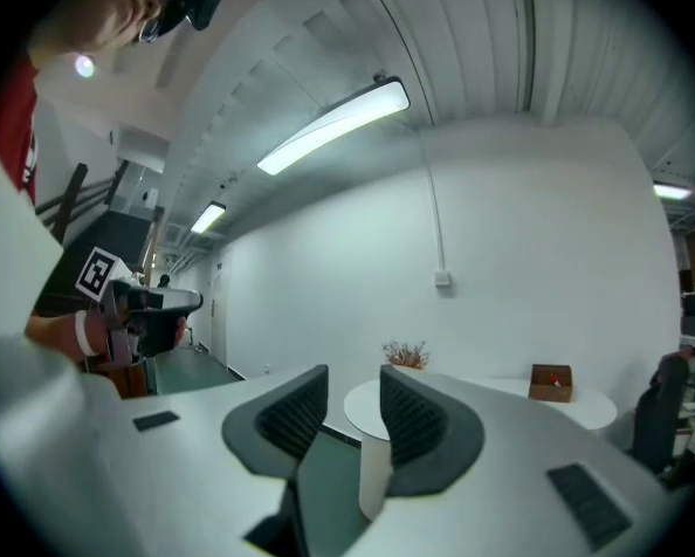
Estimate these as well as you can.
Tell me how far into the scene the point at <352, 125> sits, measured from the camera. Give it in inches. 35.3 in
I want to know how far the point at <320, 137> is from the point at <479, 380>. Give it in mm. 1788 mm
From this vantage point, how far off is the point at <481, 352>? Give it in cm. 83.1 cm
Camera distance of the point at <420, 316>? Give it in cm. 105.5 cm
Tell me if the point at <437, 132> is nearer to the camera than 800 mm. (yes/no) no
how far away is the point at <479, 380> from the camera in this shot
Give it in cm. 77.5 cm
